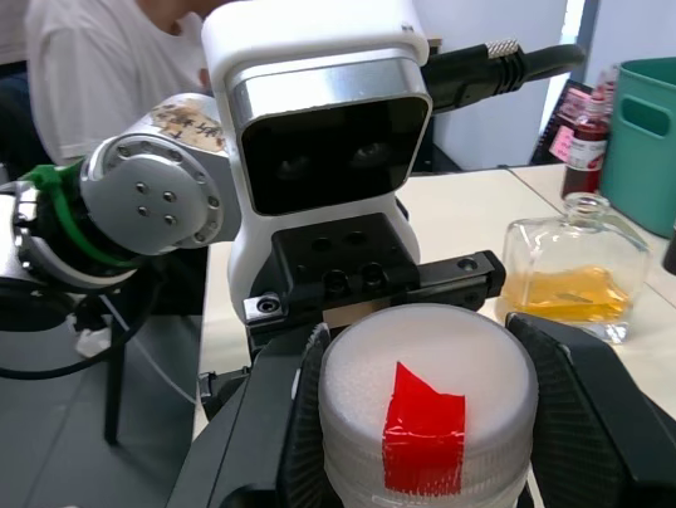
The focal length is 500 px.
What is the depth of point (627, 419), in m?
0.06
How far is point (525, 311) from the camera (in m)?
0.37
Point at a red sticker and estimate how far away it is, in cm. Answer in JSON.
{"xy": [421, 443], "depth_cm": 6.9}
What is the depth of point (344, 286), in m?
0.12
